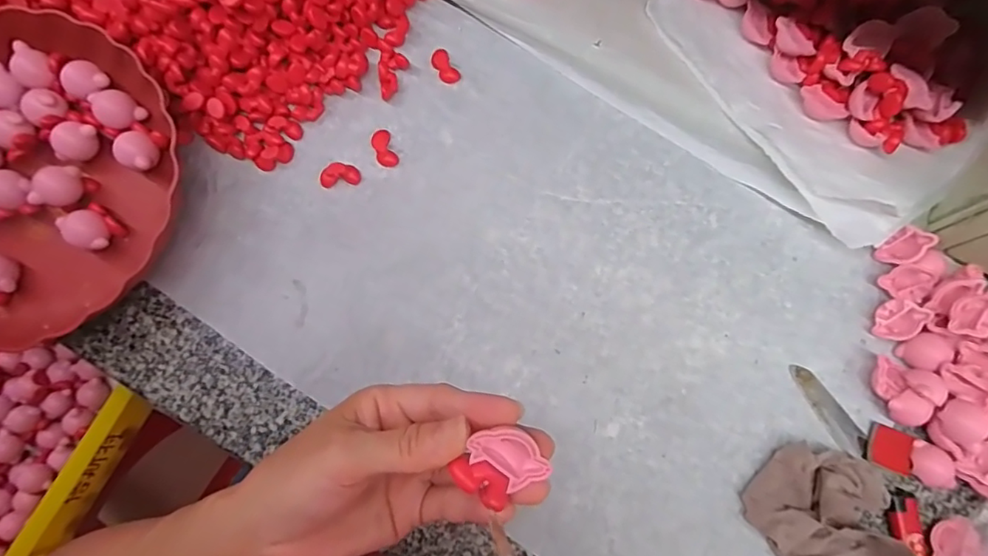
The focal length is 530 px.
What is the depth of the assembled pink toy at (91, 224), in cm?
39.2
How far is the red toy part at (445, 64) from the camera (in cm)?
43.9
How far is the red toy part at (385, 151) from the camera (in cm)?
42.3
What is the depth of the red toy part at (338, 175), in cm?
41.6
